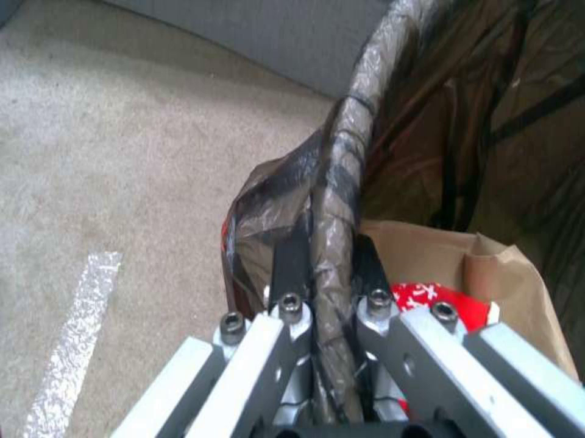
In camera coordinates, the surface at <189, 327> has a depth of 16.6 inches.
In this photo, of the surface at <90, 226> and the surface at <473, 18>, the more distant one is the surface at <90, 226>.
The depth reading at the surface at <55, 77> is 21.6 inches.
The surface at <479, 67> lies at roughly 7.6 inches from the camera.
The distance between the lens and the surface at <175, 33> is 25.6 inches.
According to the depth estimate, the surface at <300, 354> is 3.9 inches from the camera.
